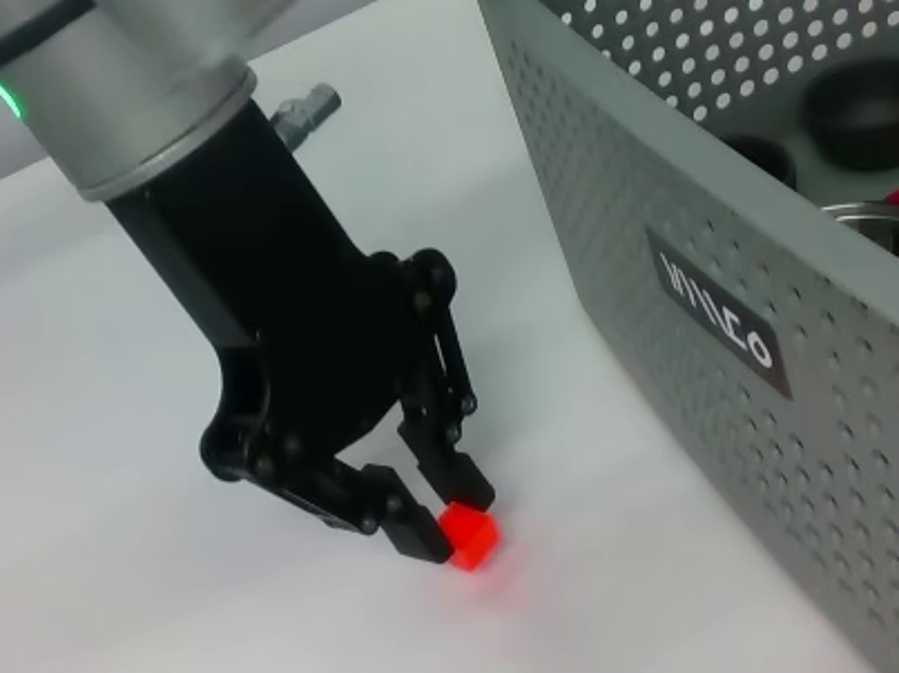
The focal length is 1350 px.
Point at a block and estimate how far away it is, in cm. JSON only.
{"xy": [471, 535], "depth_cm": 40.1}
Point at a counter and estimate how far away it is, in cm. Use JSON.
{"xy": [5, 558], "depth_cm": 49.2}
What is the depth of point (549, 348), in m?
0.478
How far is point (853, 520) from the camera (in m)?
0.295
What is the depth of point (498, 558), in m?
0.412
